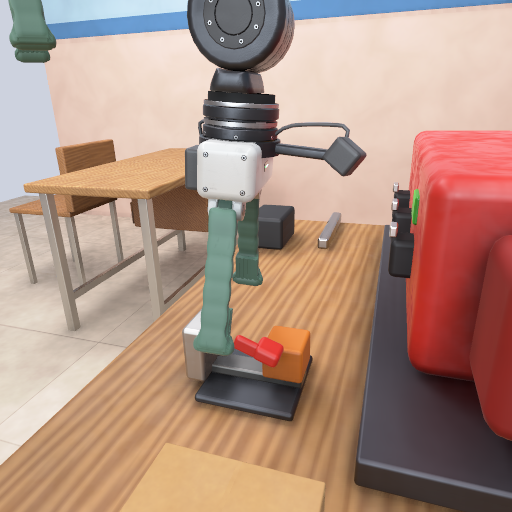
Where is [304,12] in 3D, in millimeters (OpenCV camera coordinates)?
(341, -1710, 2910)

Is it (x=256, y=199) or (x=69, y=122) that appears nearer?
(x=256, y=199)

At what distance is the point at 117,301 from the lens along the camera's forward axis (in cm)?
234.6

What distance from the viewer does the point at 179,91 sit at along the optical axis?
3.401 metres

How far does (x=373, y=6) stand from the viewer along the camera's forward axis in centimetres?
277.1

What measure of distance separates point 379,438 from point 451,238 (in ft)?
0.611

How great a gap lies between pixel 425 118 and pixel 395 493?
3027mm

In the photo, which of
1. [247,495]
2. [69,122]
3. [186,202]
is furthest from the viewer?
[69,122]

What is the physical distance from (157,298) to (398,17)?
2.435 metres

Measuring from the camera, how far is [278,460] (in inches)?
14.79

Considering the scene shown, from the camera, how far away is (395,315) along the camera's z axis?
0.554 meters

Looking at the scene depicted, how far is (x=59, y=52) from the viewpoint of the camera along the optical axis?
3.613 m

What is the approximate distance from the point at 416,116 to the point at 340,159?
2962mm

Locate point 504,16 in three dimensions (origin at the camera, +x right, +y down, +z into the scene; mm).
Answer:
(1549, -1493, 2582)

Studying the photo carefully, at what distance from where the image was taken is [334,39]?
2.918m

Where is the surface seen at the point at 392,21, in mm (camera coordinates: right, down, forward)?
(914, -1570, 2774)

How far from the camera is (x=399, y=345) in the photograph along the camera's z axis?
489 millimetres

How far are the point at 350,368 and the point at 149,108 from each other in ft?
11.468

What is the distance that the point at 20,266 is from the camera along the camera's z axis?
2880mm

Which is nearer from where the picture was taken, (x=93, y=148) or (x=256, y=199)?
(x=256, y=199)

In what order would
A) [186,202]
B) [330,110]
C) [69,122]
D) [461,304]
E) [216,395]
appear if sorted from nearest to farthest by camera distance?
1. [461,304]
2. [216,395]
3. [186,202]
4. [330,110]
5. [69,122]

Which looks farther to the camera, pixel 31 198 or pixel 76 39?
pixel 31 198

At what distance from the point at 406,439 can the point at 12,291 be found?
8.789 ft
